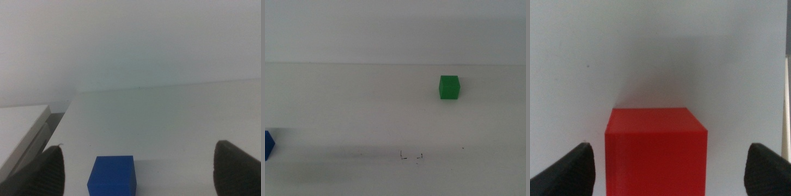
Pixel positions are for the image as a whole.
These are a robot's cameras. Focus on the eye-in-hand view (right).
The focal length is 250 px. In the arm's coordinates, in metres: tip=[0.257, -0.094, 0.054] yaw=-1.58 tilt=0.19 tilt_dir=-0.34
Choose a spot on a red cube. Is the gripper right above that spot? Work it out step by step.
Red cube: at (655, 149)
Going straight down, the gripper lands at: (669, 159)
Offset right in the picture ≈ -0.006 m
Offset up in the picture ≈ 0.006 m
Picture right, in the arm's axes = (cos(yaw), sin(yaw)) = (cos(-1.58), sin(-1.58)) = (-0.009, -1.000)
Picture up, in the arm's axes = (-sin(yaw), cos(yaw)) = (1.000, -0.009)
Move = offset right × picture right + offset up × picture up = -0.006 × (-0.009, -1.000) + 0.006 × (1.000, -0.009) = (0.006, 0.006) m
New position = tip + move = (0.257, -0.094) + (0.006, 0.006) = (0.263, -0.088) m
Length of the move = √(0.006² + 0.006²) = 0.008 m
Lined up (within 0.02 m)? 0.008 < 0.02, so yes
